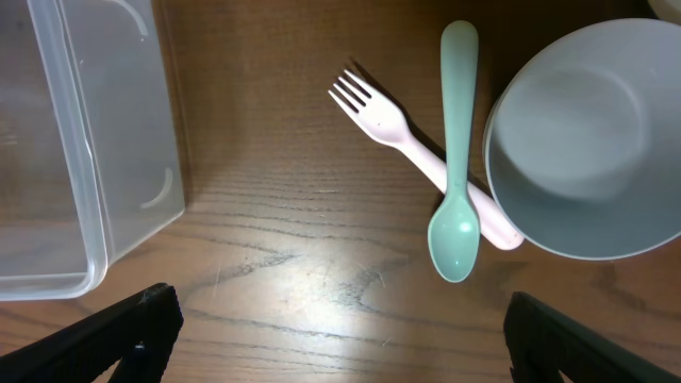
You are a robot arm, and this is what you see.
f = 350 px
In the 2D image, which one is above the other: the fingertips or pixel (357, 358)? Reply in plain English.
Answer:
In the 2D image, the fingertips are above pixel (357, 358).
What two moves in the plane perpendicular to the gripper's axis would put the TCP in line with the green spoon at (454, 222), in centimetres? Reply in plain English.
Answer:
The in-plane displacement from the gripper axis to the green spoon at (454, 222) amounts to 7.7 cm right and 4.3 cm down.
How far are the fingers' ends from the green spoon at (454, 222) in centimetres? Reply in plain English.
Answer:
Straight-line range from the fingertips to the green spoon at (454, 222): 15.4 cm.
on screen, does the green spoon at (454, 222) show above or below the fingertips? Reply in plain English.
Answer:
In the picture, the green spoon at (454, 222) is above the fingertips.
